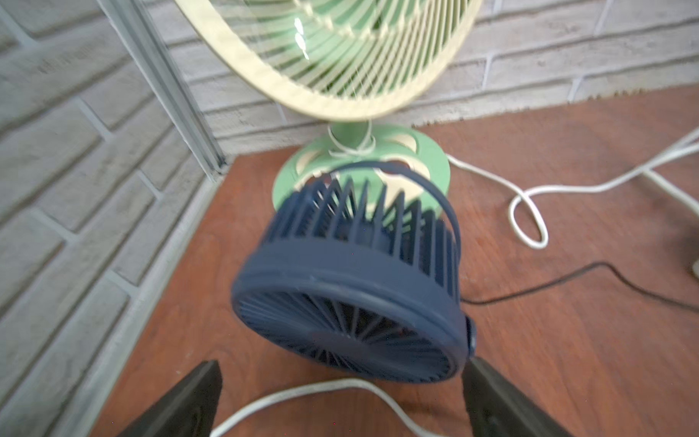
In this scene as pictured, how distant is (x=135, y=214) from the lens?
0.324m

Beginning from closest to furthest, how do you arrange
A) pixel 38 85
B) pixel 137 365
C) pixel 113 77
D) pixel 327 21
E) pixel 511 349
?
pixel 327 21, pixel 511 349, pixel 137 365, pixel 38 85, pixel 113 77

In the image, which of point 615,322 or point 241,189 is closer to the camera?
point 615,322

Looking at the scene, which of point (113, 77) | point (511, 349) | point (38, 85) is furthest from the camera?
point (113, 77)

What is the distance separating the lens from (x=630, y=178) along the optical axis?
0.875ft

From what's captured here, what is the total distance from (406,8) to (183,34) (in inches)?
13.40

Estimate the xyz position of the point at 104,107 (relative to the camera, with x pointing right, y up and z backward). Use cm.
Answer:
(-28.9, 12.2, -29.7)

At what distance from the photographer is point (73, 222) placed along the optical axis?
25.9 cm

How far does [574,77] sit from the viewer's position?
0.374 metres

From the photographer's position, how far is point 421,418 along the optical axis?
0.165 m

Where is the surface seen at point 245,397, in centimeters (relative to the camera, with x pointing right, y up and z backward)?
(-7.7, -12.4, -18.7)

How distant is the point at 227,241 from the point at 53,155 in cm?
17.8

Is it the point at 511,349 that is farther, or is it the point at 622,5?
the point at 622,5

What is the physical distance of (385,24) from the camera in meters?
0.164

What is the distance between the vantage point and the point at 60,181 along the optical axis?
0.251m

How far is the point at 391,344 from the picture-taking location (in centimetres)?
11.5

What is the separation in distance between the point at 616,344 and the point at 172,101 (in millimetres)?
552

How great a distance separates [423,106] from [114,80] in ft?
1.361

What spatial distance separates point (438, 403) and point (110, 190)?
391 mm

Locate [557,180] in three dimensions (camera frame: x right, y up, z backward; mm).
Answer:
(221, 38, -279)

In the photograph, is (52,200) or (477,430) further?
(52,200)

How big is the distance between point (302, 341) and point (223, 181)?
0.316 metres

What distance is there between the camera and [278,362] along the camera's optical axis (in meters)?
0.200
